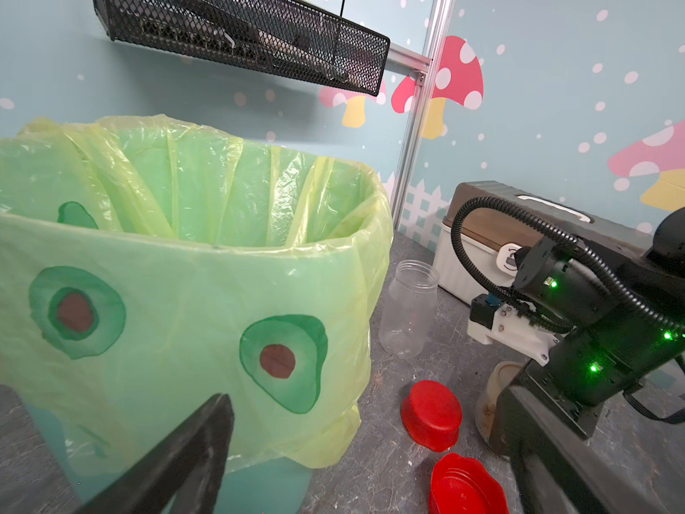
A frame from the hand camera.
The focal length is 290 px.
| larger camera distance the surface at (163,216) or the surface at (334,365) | the surface at (163,216) |
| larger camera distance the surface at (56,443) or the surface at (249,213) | the surface at (249,213) |
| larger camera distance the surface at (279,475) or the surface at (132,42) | the surface at (132,42) |
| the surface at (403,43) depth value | 68.8cm |
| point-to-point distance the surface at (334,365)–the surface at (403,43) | 78.5cm |
